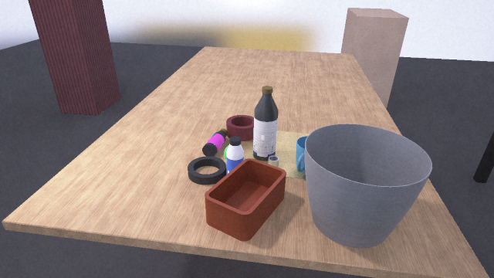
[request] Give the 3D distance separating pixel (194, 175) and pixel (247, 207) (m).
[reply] 0.177m
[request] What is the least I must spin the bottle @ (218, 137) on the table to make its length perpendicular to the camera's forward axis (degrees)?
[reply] 74°
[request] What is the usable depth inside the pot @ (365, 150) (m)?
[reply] 0.185m
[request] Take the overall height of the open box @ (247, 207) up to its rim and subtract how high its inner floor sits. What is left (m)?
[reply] 0.067m
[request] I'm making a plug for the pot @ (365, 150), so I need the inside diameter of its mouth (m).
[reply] 0.243m
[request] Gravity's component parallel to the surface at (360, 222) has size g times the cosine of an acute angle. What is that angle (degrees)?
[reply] 12°
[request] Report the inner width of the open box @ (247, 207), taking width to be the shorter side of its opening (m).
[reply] 0.102m
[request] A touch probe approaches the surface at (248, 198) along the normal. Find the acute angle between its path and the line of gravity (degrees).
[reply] 0°
